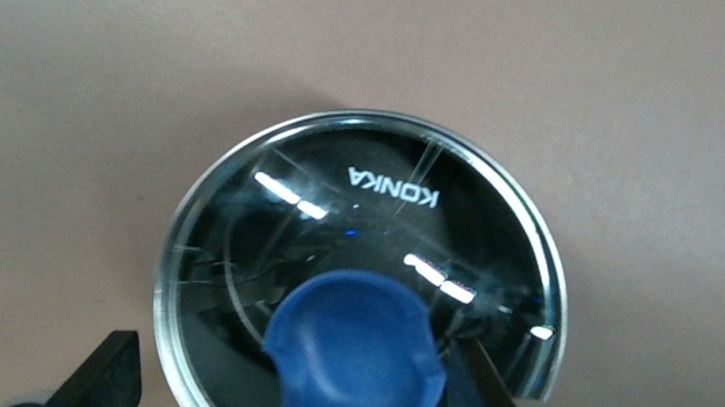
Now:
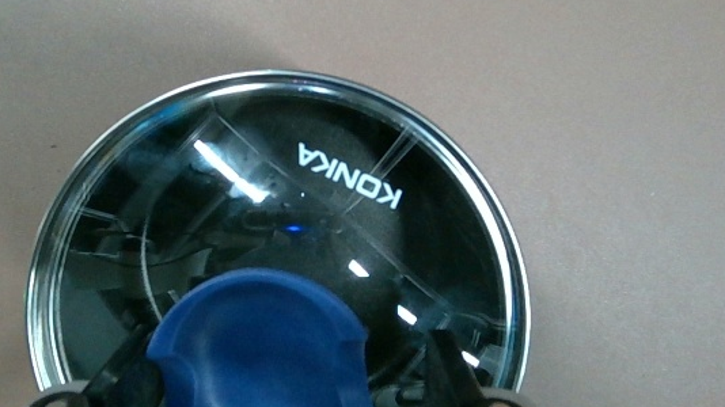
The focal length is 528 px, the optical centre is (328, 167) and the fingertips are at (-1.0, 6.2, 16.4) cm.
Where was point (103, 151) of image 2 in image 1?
[193, 198]
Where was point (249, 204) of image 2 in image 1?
[316, 221]
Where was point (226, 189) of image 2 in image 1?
[297, 213]
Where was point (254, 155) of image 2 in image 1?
[315, 182]
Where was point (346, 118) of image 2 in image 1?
[382, 136]
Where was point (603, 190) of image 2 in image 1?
[621, 158]
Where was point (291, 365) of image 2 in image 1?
[375, 341]
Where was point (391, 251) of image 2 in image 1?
[439, 242]
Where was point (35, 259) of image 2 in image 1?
[156, 294]
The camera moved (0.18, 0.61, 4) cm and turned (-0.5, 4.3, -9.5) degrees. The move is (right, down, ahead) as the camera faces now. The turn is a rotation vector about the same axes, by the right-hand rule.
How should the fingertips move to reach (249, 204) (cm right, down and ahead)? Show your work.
Match in image 1: (316, 221)
Lens distortion: small
Without the rotation = (316, 221) rotated by (0.5, -4.3, 9.5) degrees = (268, 211)
Parallax in x = 268 - 249 = 19 px
Pixels from centre = 268 - 328 = -60 px
Depth = (focal length * move right - pixels from centre * move ahead) / parallax = (528 * 0.18 - (-60) * 4) / 19 = (95.04 - (-240)) / 19 = 335.04 / 19 = 17.6 cm
Right of the camera = (x - centre x) * depth / focal length = (249 - 328) * 17.6 / 528 = -2.6 cm
Down from the camera = (y - centre y) * depth / focal length = (204 - 167) * 17.6 / 528 = 1.2 cm
Offset = (right, down, depth) - fingertips = (-2.6, 1.2, 17.6) - (-1.0, 6.2, 16.4) = (-1.6, -5.0, 1.2) cm
Would the fingertips close on that exact spot? no
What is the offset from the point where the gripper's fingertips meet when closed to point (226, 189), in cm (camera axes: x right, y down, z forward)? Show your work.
Match in image 1: (297, 213)
Lens distortion: small
Without the rotation = (297, 213) rotated by (0.5, -4.3, 9.5) degrees = (250, 200)
Parallax in x = 250 - 226 = 24 px
Pixels from centre = 250 - 328 = -78 px
Depth = (focal length * move right - pixels from centre * move ahead) / parallax = (528 * 0.18 - (-78) * 4) / 24 = (95.04 - (-312)) / 24 = 407.04 / 24 = 17.0 cm
Right of the camera = (x - centre x) * depth / focal length = (226 - 328) * 17.0 / 528 = -3.3 cm
Down from the camera = (y - centre y) * depth / focal length = (189 - 167) * 17.0 / 528 = 0.7 cm
Offset = (right, down, depth) - fingertips = (-3.3, 0.7, 17.0) - (-1.0, 6.2, 16.4) = (-2.3, -5.5, 0.6) cm
Would the fingertips close on that exact spot? no
